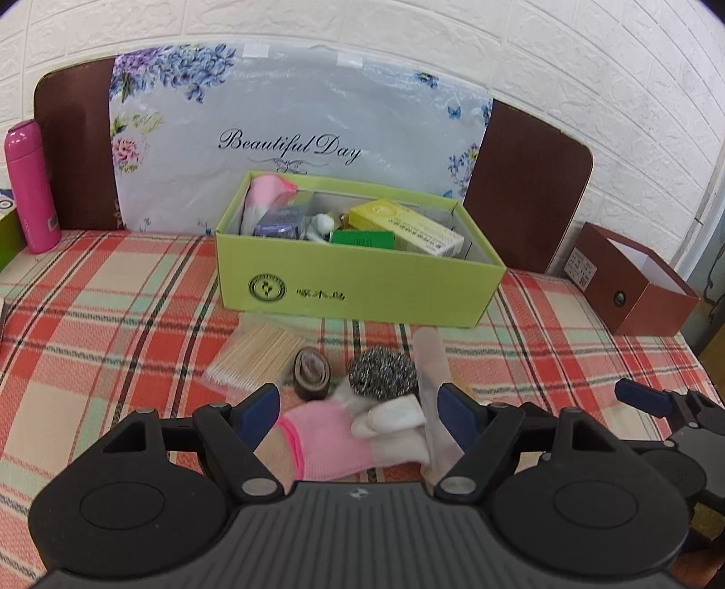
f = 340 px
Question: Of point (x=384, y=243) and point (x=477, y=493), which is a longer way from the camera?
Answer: point (x=384, y=243)

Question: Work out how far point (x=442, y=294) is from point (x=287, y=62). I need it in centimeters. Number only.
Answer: 31.0

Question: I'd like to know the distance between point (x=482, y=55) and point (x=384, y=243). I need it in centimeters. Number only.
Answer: 29.5

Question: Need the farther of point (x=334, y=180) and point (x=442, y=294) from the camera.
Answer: point (x=334, y=180)

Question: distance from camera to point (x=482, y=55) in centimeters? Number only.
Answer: 32.3

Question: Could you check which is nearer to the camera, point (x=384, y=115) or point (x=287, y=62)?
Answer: point (x=287, y=62)

